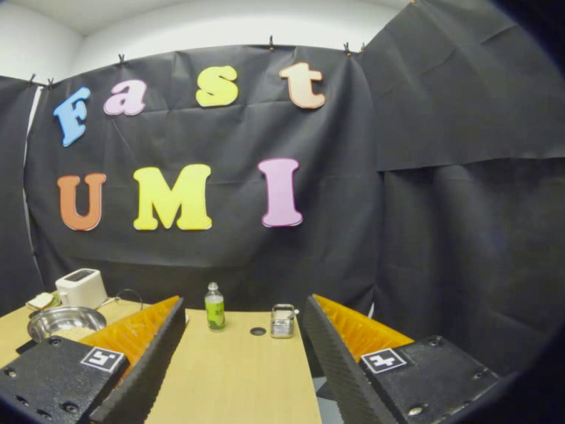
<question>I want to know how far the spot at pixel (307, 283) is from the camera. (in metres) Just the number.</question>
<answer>1.017</answer>
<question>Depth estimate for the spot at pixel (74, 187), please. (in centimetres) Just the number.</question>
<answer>80.9</answer>
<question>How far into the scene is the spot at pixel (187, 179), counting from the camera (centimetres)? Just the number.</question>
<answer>93.8</answer>
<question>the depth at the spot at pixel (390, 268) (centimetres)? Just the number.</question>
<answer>94.7</answer>
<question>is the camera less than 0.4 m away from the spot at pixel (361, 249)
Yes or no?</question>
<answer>No</answer>
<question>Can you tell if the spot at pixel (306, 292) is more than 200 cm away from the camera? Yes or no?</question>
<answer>No</answer>
